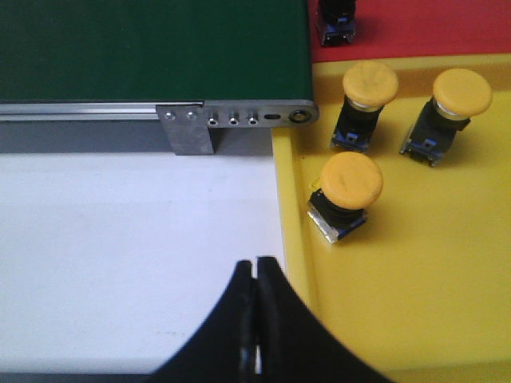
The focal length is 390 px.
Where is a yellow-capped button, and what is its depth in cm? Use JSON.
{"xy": [352, 179], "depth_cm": 23.7}
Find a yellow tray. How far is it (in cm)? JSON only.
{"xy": [412, 290], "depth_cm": 28.1}
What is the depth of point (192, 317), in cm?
27.9
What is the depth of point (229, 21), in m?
0.303
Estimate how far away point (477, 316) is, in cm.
27.3
